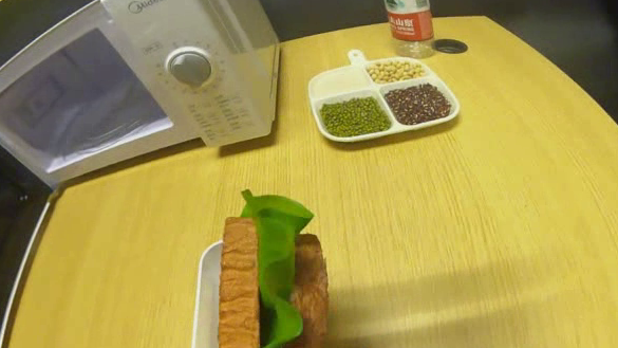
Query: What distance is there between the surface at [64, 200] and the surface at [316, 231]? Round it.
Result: 44 cm
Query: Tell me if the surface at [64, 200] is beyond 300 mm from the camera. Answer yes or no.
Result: yes
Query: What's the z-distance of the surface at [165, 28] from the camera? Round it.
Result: 25 cm
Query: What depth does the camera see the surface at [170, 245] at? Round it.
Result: 32 cm
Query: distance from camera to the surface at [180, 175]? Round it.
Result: 40 cm
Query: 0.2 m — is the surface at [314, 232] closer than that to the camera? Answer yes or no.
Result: no
